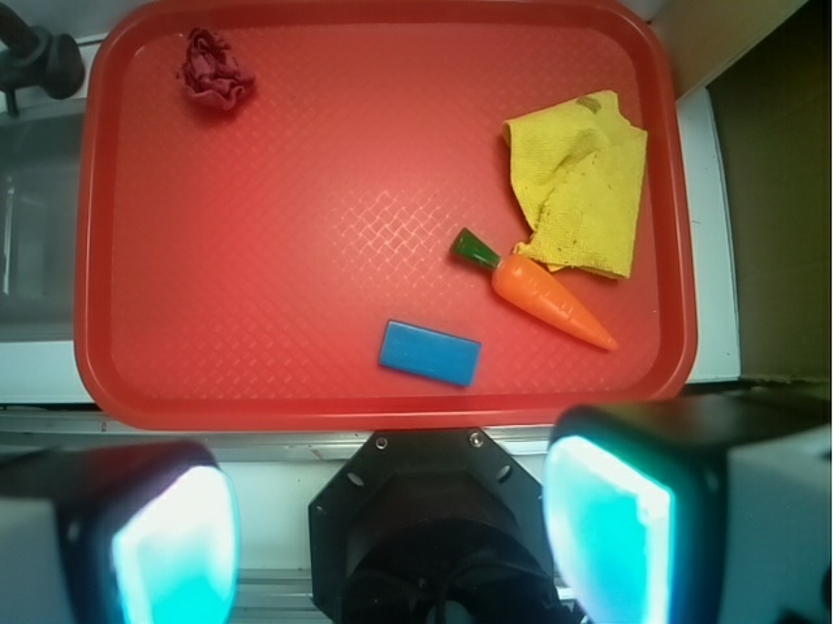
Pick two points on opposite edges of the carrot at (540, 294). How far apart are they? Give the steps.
Physical span ≈ 12.3 cm
Opposite edges: (454, 241), (613, 339)
Apparent span = √((613 - 454)² + (339 - 241)²) = 187 px
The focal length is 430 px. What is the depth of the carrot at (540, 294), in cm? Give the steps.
Distance = focal length × physical span / apparent span = 430 × 12.3 / 187 = 28.3 cm
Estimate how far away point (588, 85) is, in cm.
29.4
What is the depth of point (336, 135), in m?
0.289
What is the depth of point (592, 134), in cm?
26.7
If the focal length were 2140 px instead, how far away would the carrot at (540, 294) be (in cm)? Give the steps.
Distance = focal length × physical span / apparent span = 2140 × 12.3 / 187 = 140.8 cm
